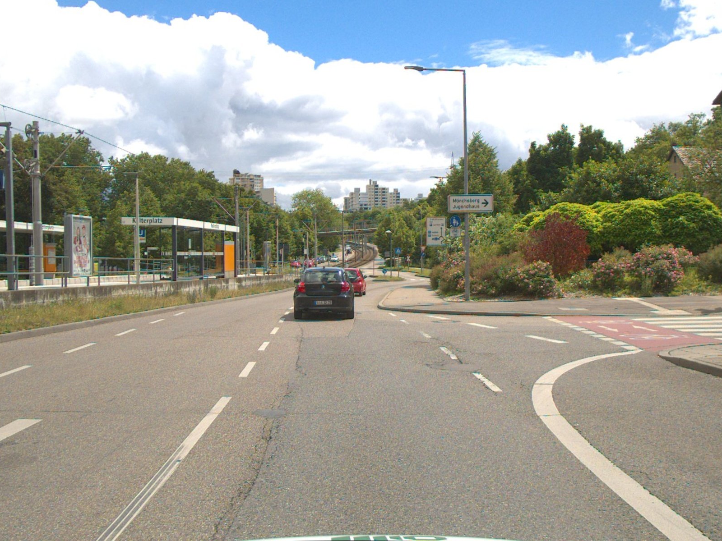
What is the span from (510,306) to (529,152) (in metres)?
41.4

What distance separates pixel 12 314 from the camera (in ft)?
56.1

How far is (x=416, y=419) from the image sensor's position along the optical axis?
7.48 meters

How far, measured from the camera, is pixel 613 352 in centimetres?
1267

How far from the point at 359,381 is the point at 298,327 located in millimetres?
8478

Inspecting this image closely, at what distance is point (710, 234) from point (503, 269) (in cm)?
1417

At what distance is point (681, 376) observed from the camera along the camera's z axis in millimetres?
9873

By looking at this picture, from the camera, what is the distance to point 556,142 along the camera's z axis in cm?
6215

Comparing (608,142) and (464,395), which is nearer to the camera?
(464,395)

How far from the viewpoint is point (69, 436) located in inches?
260

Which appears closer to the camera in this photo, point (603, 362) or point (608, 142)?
point (603, 362)

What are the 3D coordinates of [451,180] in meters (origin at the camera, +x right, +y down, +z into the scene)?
(6.61, -6.34, 53.61)

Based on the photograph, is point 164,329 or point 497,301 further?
point 497,301

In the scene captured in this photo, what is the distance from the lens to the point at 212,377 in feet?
33.0

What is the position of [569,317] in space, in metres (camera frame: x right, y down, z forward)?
(5.74, 1.22, 20.16)

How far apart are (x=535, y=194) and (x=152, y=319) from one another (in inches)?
1813

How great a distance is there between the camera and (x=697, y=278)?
86.0 feet

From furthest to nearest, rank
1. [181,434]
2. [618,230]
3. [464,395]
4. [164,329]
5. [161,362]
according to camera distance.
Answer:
[618,230] > [164,329] > [161,362] > [464,395] > [181,434]

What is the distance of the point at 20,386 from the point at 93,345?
4681 mm

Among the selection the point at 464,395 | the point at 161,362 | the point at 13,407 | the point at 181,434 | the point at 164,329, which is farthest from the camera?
the point at 164,329

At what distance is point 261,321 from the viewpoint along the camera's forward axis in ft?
63.7

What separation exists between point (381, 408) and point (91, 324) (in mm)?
11262

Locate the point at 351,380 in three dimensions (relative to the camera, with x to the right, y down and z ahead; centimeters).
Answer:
(-13, 142, 989)
